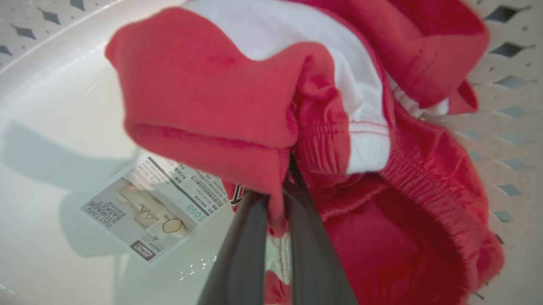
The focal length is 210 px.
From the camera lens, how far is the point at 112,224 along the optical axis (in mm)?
133

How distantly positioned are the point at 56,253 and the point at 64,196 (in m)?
0.04

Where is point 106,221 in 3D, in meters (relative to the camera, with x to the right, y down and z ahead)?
(-0.107, 0.050, 0.131)

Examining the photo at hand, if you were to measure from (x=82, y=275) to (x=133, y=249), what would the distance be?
0.120 feet

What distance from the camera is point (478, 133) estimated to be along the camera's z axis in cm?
9.1

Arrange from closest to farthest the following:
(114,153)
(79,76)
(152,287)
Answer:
(79,76) → (114,153) → (152,287)

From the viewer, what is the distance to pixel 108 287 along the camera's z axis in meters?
0.14

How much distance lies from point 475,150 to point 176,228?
18.3 cm

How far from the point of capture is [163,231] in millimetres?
145

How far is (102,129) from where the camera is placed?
0.12 metres

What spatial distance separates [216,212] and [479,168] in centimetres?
15.8

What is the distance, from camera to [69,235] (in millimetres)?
125

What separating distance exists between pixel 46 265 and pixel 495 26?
0.26 metres

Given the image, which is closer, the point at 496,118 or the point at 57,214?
the point at 496,118

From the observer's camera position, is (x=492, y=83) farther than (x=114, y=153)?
No

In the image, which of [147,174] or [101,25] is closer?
[101,25]

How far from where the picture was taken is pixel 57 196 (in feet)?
0.39

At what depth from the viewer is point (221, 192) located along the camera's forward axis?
148 mm

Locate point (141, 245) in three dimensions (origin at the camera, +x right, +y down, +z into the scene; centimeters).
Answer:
(-9.1, 7.0, 14.2)

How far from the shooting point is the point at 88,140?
117 millimetres

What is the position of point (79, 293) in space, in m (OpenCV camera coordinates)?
(-0.132, 0.102, 0.133)

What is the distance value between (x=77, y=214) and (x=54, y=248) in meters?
0.03

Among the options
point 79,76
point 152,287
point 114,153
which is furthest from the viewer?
point 152,287
